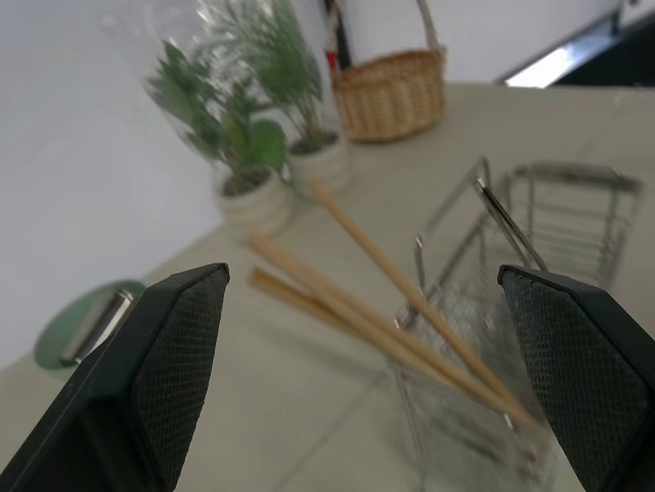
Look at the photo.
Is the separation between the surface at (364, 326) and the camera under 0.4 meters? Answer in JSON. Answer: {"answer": true}
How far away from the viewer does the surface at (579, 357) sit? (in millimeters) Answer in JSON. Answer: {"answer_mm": 72}
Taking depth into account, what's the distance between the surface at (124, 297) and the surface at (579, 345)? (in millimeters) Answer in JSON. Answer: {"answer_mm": 505}
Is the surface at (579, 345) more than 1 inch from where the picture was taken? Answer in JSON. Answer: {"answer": true}
